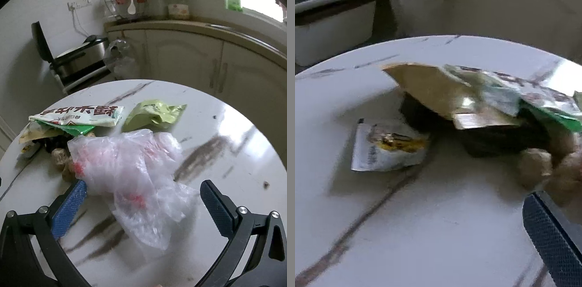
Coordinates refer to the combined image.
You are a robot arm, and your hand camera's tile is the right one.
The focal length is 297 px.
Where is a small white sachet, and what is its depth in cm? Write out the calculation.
Pixel: (386, 146)
Endpoints: (352, 145), (428, 146)
Span in pixels = √((428 − 352)² + (146 − 145)²) = 76 px
True span ≈ 5.8 cm
Depth = focal length × true span ÷ span in pixels = 297 × 5.8 ÷ 76 = 22.7 cm
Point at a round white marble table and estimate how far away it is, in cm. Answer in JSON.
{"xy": [359, 272], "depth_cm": 16.0}
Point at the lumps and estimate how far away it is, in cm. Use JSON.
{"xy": [537, 162], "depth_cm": 20.7}
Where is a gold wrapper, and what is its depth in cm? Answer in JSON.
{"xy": [432, 89], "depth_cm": 22.3}
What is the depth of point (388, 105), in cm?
26.6
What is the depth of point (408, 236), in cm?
18.1
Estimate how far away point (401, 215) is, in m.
0.19
